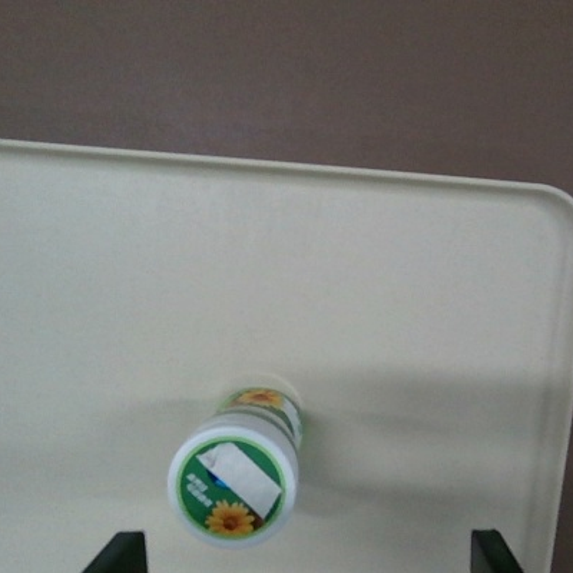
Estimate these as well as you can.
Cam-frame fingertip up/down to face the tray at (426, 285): Up
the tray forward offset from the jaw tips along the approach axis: 16 cm
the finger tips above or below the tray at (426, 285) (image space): Below
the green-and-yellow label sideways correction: Left by 4 cm
